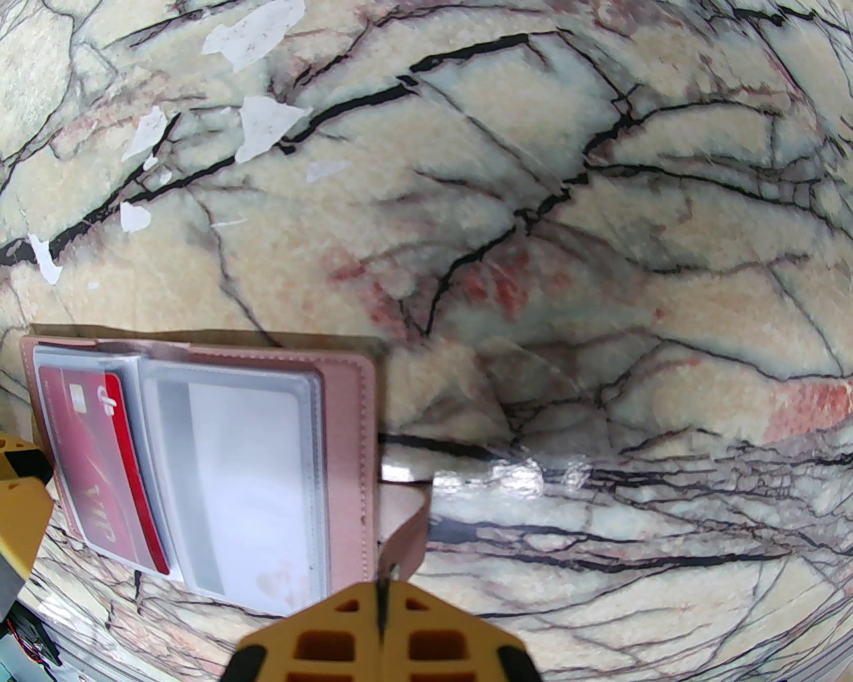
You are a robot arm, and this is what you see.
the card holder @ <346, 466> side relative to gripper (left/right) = Left
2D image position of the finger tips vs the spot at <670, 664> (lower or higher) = Higher
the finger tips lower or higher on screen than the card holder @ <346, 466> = Lower
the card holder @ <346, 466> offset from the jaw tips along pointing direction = 1.4 inches
